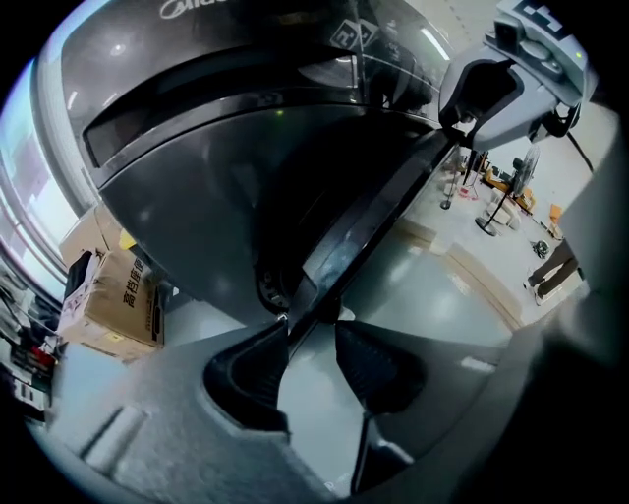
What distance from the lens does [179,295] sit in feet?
2.390

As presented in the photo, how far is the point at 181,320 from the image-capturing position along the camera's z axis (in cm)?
63.3
